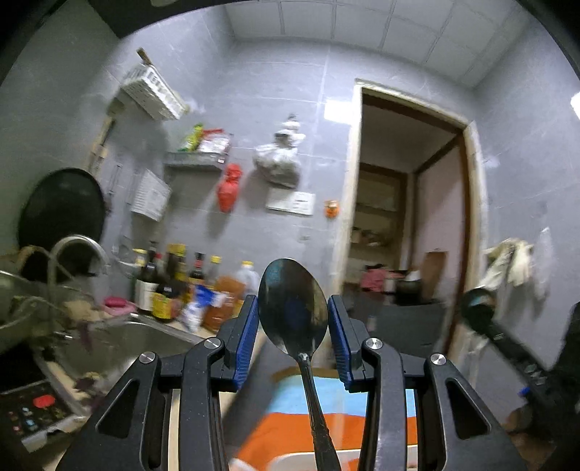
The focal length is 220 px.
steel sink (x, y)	(145, 337)
